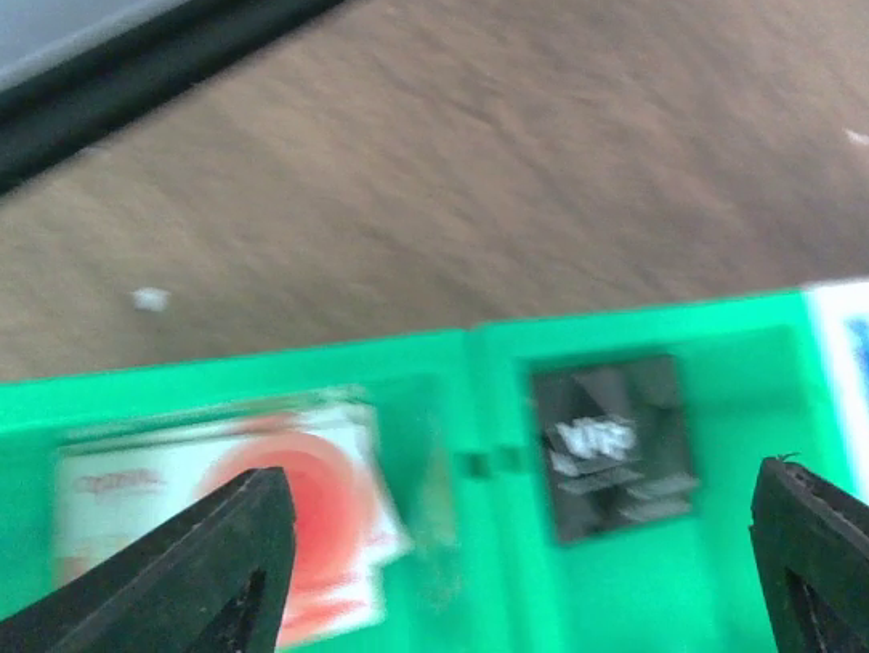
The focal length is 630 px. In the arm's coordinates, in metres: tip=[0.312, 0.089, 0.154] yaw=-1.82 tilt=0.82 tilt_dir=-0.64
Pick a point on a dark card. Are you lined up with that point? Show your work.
Dark card: pixel (611, 419)
Going straight down, the gripper lands at: (380, 486)
Error right in the picture ≈ 0.084 m
Error up in the picture ≈ 0.023 m
Picture right, in the arm's axes = (cos(yaw), sin(yaw)) = (cos(-1.82), sin(-1.82)) = (-0.247, -0.969)
Picture up, in the arm's axes = (-sin(yaw), cos(yaw)) = (0.969, -0.247)
Move = error right * picture right + error up * picture up = 0.084 * (-0.247, -0.969) + 0.023 * (0.969, -0.247) = (0.002, -0.087) m
New position = tip + move = (0.312, 0.089) + (0.002, -0.087) = (0.314, 0.002) m
Distance to move = sqrt(0.002^2 + (-0.087)^2) = 0.087 m
Lined up (within 0.02 m)? 0.087 >= 0.02, so no
